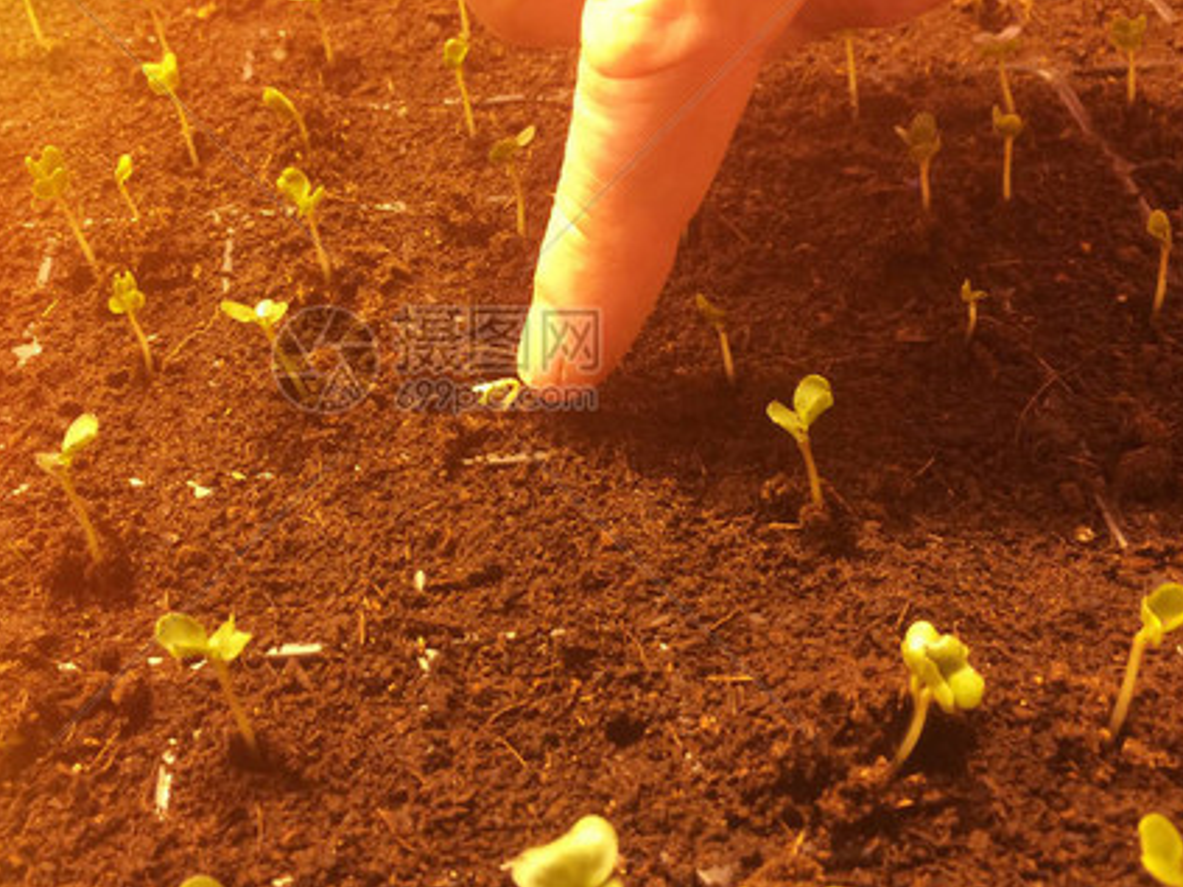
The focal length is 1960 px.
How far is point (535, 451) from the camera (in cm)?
31.3
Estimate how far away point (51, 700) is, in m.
0.29
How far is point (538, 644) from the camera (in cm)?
28.8
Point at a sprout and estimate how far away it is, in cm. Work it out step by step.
Pixel: (1150, 633)
Edges: (1108, 740), (1178, 586)
Size in pixels = sqrt((1178 - 1108)**2 + (740 - 586)**2) = 169 px
Physical size ~ 2.2 cm
Depth = focal length * physical size / size in pixels = 1960 * 2.2 / 169 = 25.5 cm
